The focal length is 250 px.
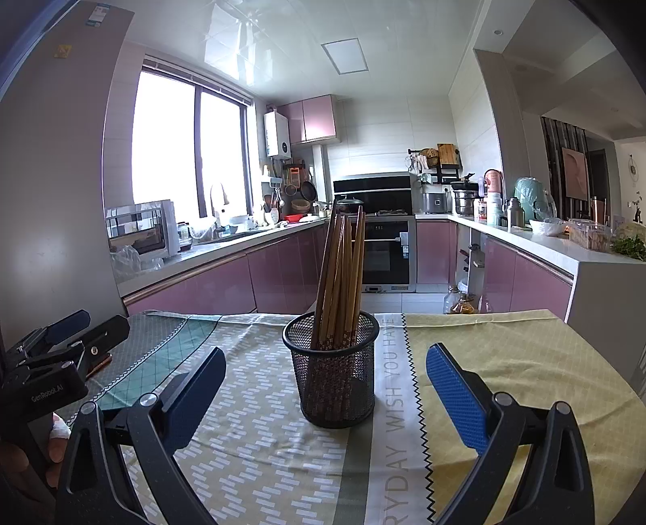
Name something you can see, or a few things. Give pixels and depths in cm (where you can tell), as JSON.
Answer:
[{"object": "black mesh cup", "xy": [338, 372]}, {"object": "patterned tablecloth", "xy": [259, 452], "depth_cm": 18.9}, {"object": "white counter", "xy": [597, 258]}]

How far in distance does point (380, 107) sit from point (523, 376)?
10.365 ft

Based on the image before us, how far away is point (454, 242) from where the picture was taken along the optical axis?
210.1cm

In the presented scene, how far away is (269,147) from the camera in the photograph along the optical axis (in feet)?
7.772

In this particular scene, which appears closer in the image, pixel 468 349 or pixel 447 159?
pixel 468 349

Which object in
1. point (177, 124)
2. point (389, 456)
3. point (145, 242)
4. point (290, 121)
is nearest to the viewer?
point (389, 456)

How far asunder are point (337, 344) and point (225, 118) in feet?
8.360

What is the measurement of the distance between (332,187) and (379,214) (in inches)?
32.32

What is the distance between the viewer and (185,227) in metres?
1.452

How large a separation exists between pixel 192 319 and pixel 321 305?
353mm

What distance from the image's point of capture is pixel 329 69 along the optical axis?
1732mm

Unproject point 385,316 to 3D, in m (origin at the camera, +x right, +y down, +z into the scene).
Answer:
(0.106, 0.063, 0.418)

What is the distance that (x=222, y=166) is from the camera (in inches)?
78.44

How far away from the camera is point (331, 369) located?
197 millimetres

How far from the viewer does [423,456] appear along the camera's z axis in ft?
0.539

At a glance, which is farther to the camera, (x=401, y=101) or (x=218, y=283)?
(x=401, y=101)

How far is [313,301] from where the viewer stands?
89.64 inches

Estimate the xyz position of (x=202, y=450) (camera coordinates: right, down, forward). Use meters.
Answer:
(-0.123, 0.173, 0.185)
